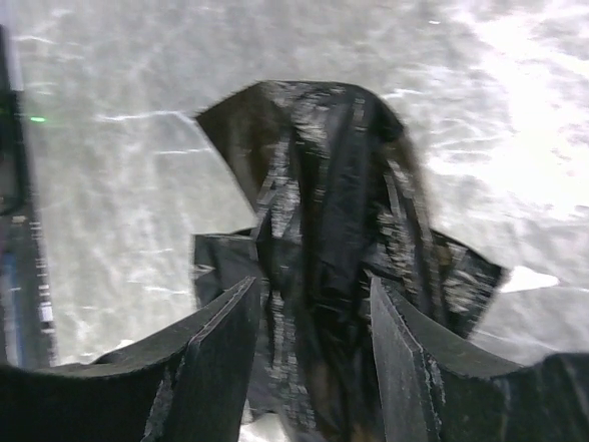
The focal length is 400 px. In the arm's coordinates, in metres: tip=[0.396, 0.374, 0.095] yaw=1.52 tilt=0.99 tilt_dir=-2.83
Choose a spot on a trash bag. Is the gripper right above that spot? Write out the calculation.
Trash bag: at (317, 152)
Spot straight below the gripper: (369, 277)
Offset right in the image ≈ -0.010 m
Offset up in the image ≈ 0.056 m
Image right, in the arm's axes = (cos(yaw), sin(yaw)) = (cos(1.52), sin(1.52)) = (0.051, 0.999)
Image up, in the arm's axes = (-sin(yaw), cos(yaw)) = (-0.999, 0.051)
Move = offset right × image right + offset up × image up = -0.010 × (0.051, 0.999) + 0.056 × (-0.999, 0.051) = (-0.056, -0.007) m
Target = tip + move = (0.396, 0.374) + (-0.056, -0.007) = (0.340, 0.367) m
Length of the move = √((-0.056)² + (-0.007)²) = 0.056 m
Lined up (within 0.02 m)? 0.056 ≥ 0.02, so no
